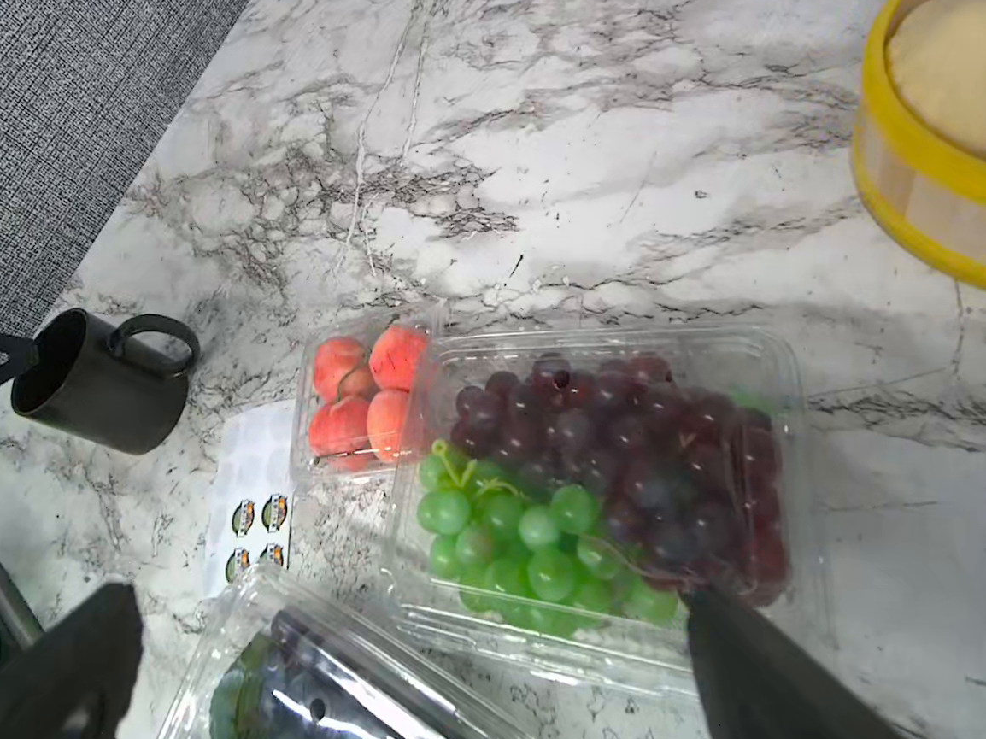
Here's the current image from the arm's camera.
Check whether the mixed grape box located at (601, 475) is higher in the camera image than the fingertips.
Yes.
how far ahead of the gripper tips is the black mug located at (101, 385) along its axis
29.7 cm or so.
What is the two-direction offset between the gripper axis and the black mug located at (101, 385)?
It's 24.2 cm to the left and 16.3 cm down.
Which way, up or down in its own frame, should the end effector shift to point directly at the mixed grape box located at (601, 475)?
You'd move down.
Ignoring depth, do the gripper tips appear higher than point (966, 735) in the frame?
Yes.
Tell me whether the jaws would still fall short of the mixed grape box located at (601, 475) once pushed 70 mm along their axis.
yes
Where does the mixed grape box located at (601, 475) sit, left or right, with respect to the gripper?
Right.
